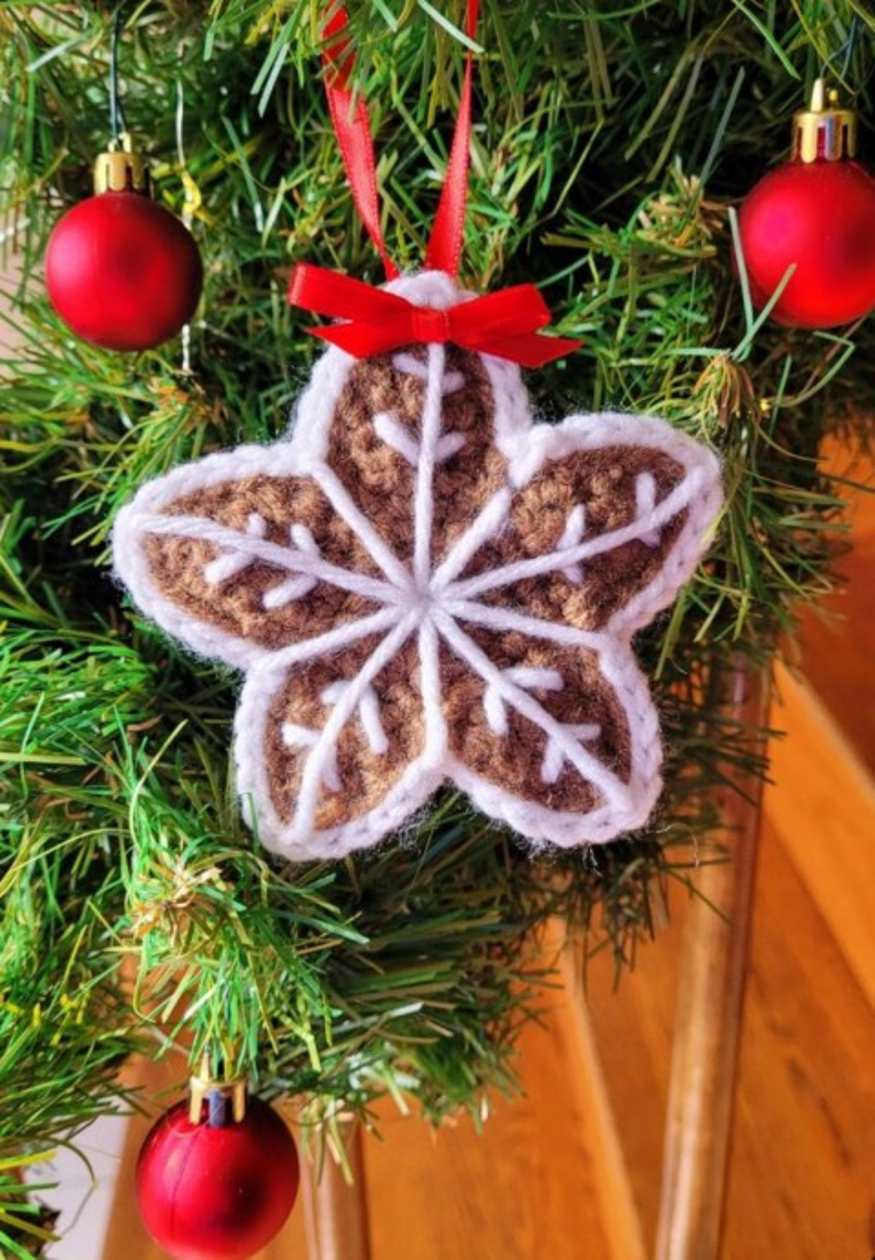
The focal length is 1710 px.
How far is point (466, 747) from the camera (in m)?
0.303
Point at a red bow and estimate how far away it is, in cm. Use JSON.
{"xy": [413, 322], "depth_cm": 31.1}
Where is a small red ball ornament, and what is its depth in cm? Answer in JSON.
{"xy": [123, 262], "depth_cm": 31.6}
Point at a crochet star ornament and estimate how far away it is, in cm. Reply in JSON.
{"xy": [432, 596], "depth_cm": 30.9}
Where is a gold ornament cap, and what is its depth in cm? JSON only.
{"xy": [824, 128], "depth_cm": 30.7}
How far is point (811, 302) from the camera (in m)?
0.306
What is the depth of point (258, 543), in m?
0.307
